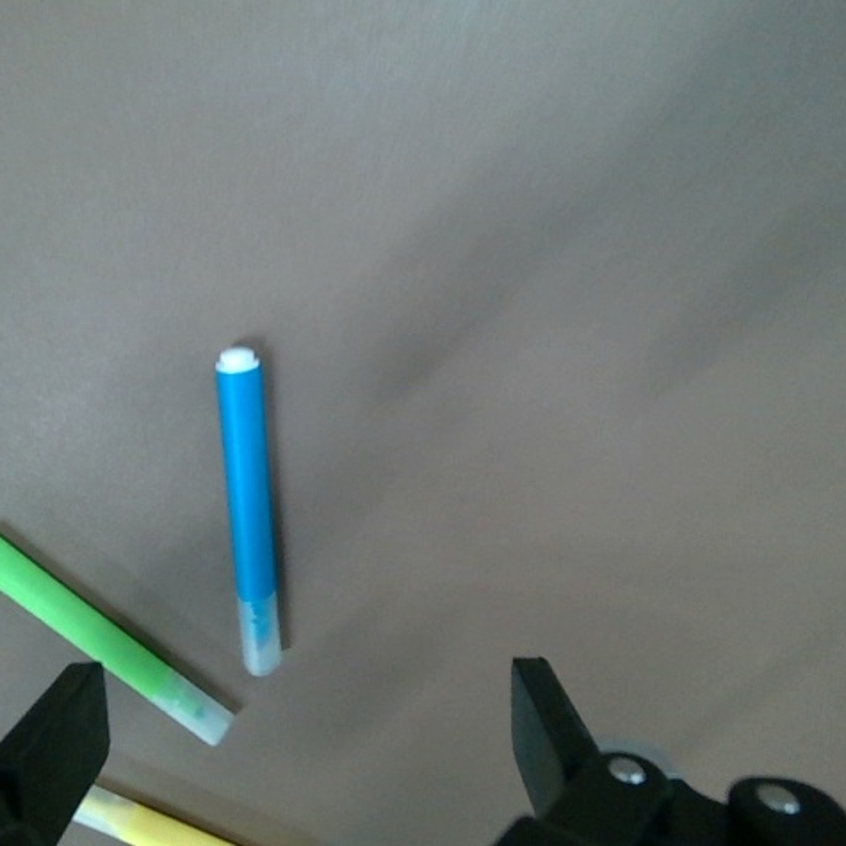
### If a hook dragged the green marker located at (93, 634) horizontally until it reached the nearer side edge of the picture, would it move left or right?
left

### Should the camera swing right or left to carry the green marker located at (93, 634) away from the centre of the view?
right

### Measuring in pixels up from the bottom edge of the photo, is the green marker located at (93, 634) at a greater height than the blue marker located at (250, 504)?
no

